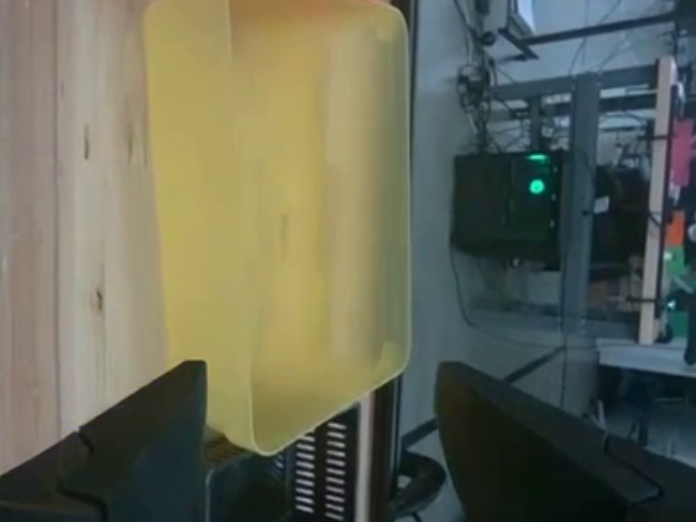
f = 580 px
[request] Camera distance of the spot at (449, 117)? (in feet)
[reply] 9 feet
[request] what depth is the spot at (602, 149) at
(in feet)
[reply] 10 feet
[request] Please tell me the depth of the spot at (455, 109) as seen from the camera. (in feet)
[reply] 9 feet
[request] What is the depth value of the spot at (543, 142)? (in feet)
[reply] 10 feet
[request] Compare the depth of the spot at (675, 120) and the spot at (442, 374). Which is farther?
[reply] the spot at (675, 120)
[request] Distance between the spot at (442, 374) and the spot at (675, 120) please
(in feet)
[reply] 10 feet
